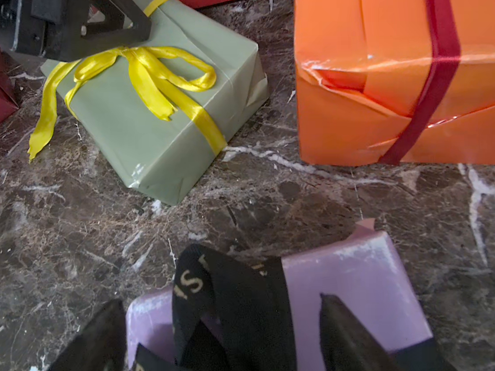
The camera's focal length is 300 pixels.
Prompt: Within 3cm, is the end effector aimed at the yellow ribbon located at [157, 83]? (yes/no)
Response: no

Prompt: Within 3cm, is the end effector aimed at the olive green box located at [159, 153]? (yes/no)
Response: no

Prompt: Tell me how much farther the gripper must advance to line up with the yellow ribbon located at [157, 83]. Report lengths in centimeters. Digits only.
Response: 15.0

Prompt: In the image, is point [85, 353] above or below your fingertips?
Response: below

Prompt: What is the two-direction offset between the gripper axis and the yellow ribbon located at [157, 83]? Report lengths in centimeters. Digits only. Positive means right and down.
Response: -4.8, -2.7

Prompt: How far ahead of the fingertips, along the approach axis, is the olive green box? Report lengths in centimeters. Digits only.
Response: 11.8

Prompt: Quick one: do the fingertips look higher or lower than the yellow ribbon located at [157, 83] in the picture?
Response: lower

